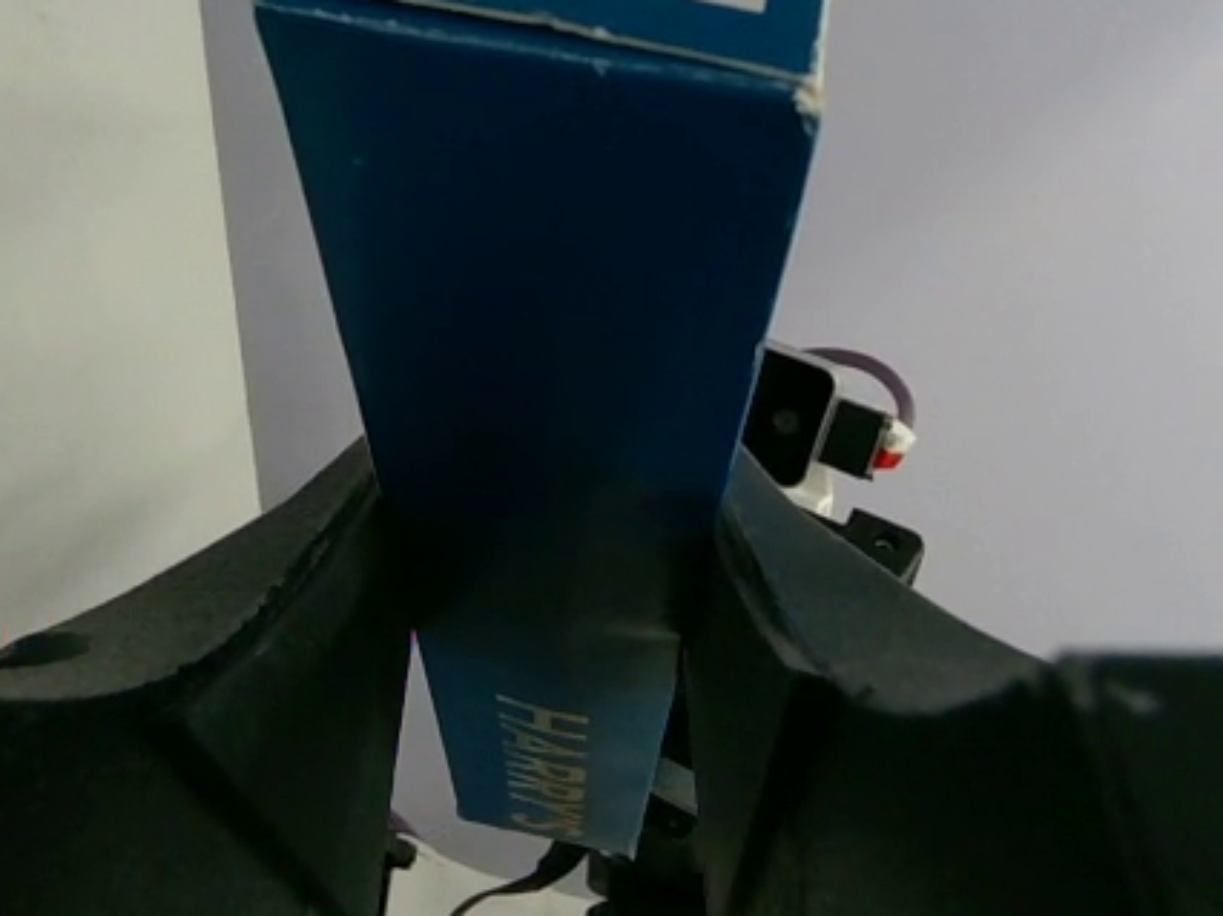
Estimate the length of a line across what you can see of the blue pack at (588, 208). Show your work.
Real size ~ 3.3 cm
Endpoints: (301, 174), (791, 232)
Apparent size = sqrt((791 - 301)**2 + (232 - 174)**2) = 493 px
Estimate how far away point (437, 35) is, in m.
0.065
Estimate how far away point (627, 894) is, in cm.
38.5
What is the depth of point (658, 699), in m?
0.136
